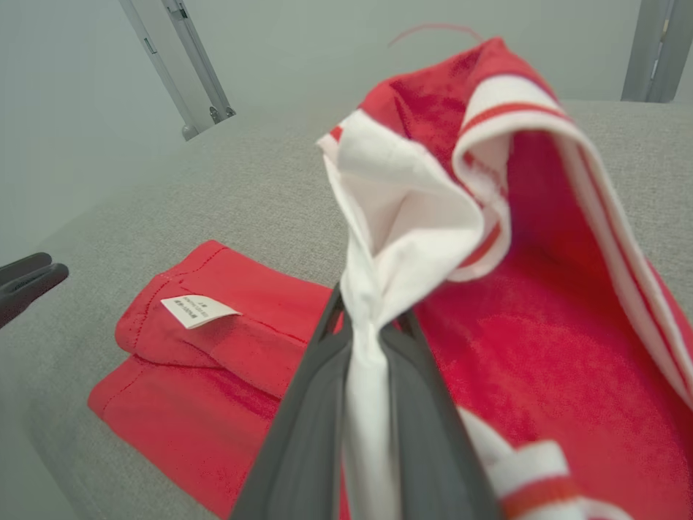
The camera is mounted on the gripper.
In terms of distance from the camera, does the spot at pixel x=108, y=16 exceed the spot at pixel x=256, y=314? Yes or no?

yes

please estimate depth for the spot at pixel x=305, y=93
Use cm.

89.0

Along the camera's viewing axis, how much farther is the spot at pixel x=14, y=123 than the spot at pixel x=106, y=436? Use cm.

47.1

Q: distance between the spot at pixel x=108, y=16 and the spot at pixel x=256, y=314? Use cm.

94.7

